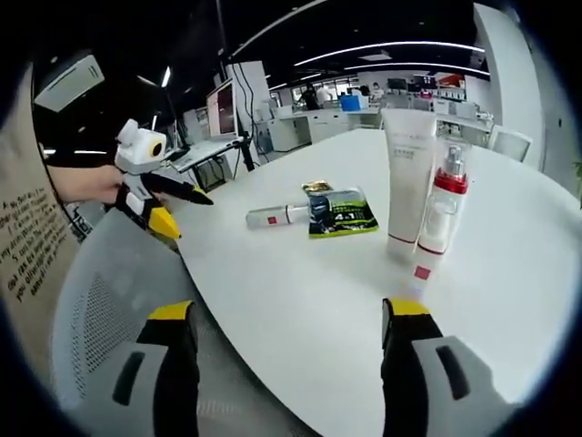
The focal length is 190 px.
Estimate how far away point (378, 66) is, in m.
3.680
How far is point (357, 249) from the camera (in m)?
0.266
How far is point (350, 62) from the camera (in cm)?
387.1
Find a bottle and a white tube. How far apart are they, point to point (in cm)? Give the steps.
Bottle: at (275, 216), depth ≈ 35.4 cm
White tube: at (411, 129), depth ≈ 14.7 cm
Difference in the image plane ≈ 16.9 cm
Depth difference = 35.4 - 14.7 = 20.7 cm
Distance = sqrt(difference in the image plane^2 + depth difference^2) = sqrt(16.9^2 + 20.7^2) = 26.7 cm
